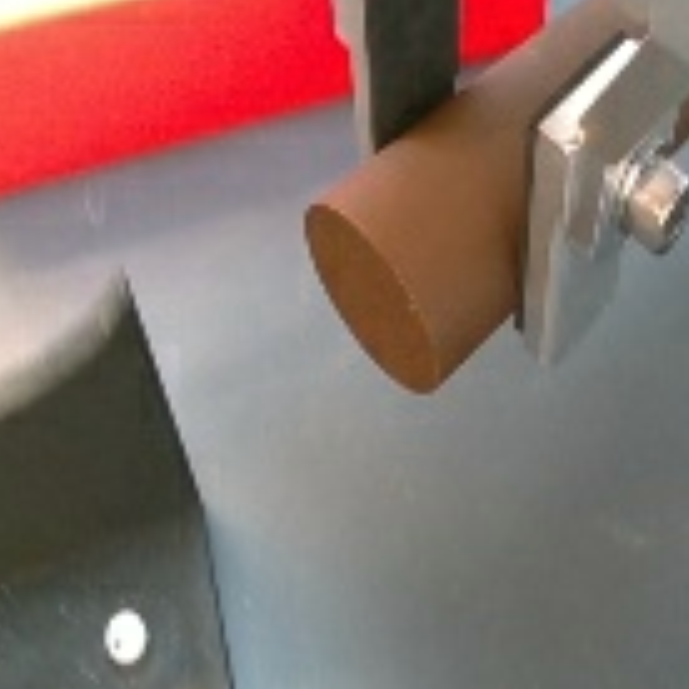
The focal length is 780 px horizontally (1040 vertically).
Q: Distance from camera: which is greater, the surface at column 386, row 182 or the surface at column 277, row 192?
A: The surface at column 277, row 192.
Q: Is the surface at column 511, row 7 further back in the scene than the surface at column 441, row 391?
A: Yes.
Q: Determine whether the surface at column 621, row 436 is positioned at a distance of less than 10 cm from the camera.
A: No.
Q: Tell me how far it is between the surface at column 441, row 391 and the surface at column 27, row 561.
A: 12.2 cm.
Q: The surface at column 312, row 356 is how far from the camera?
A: 25.5 cm.
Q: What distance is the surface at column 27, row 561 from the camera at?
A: 21.6 cm.
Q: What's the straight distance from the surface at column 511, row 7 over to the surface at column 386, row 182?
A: 20.3 cm.
